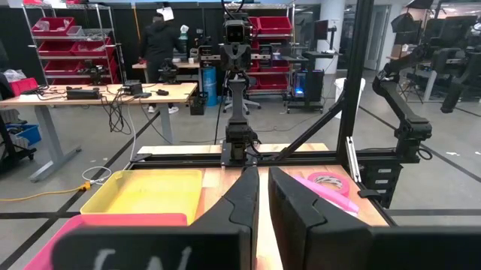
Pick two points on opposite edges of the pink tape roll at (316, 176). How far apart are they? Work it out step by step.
Physical size ≈ 11.5 cm
Edge pixels: (314, 173), (348, 188)
Apparent size = √((348 - 314)² + (188 - 173)²) = 37 px
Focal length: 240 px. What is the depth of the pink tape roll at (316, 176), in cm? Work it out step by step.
Distance = focal length × physical size / apparent size = 240 × 11.5 / 37 = 74.6 cm
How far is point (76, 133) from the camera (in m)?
3.35
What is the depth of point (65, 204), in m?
2.02
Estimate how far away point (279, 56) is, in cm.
376.2
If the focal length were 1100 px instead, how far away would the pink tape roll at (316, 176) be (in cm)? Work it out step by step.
Distance = focal length × physical size / apparent size = 1100 × 11.5 / 37 = 341.9 cm
